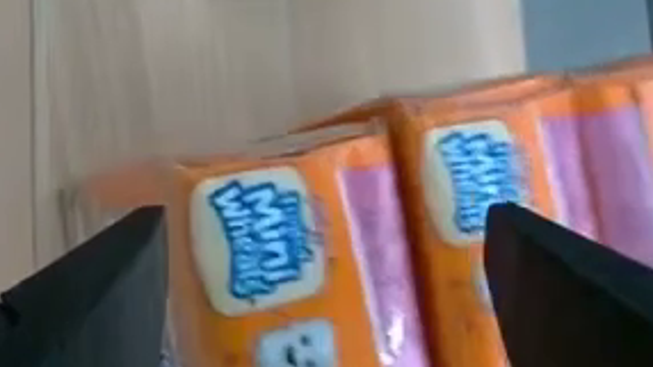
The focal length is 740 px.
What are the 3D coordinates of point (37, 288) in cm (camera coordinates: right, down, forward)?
(-3.0, 1.1, 7.6)

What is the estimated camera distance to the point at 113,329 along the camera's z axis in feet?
0.259

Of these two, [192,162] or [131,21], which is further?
[131,21]

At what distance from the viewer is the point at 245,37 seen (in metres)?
0.256

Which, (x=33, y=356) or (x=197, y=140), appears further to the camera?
(x=197, y=140)

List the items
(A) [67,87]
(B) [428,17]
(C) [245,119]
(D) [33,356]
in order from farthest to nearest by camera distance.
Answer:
(B) [428,17] > (C) [245,119] > (A) [67,87] > (D) [33,356]

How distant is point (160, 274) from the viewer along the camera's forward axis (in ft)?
0.323

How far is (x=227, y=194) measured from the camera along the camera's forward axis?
122 mm

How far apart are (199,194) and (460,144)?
5.3cm

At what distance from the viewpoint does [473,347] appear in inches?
5.54

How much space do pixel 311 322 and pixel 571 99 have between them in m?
0.074

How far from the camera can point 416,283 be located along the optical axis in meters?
0.139

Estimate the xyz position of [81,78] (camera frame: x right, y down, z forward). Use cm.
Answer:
(-7.9, -3.4, 23.0)

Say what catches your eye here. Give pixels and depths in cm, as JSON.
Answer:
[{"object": "orange boxes", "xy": [307, 265], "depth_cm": 12.7}]

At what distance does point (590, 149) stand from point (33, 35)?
16.8cm

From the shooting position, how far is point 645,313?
7.4 centimetres

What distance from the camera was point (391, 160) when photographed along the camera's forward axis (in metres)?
0.138

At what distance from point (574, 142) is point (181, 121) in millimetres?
133
